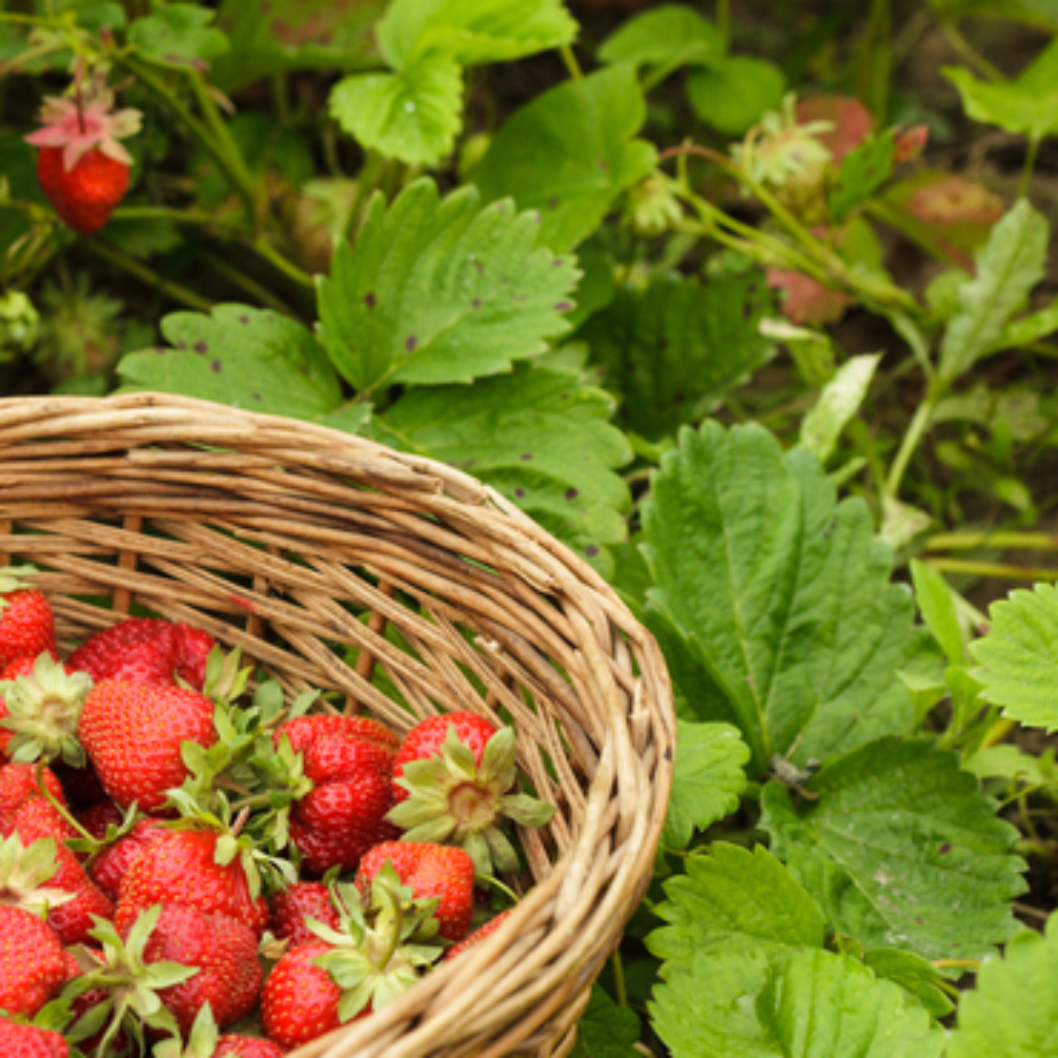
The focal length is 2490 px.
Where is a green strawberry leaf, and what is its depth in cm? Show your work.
Pixel: (776, 599)
Opposite edges: (684, 433), (856, 744)
Apparent size = √((856 - 684)² + (744 - 433)²) = 355 px
True size ≈ 8.6 cm
Depth = focal length · true size / apparent size = 2490 · 8.6 / 355 = 60.3 cm
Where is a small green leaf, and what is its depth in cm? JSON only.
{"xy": [796, 1033], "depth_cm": 49.5}
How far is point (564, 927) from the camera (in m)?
0.44
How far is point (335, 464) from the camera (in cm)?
55.6
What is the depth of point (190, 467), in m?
0.57
